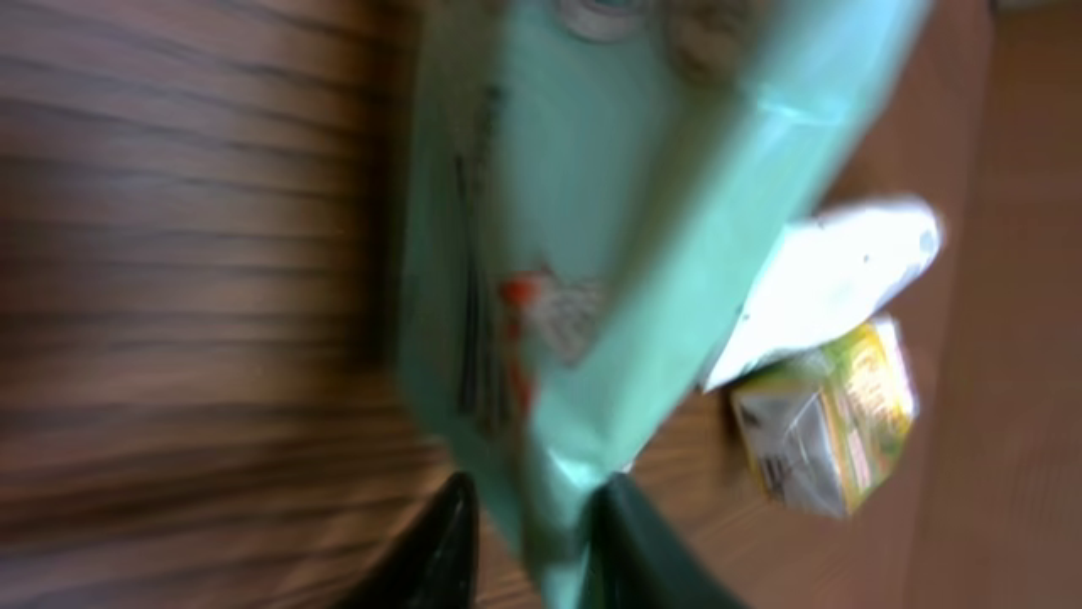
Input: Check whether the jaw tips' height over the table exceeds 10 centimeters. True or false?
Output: false
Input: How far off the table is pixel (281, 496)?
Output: about 0.0 centimeters
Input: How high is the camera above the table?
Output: about 11.5 centimeters
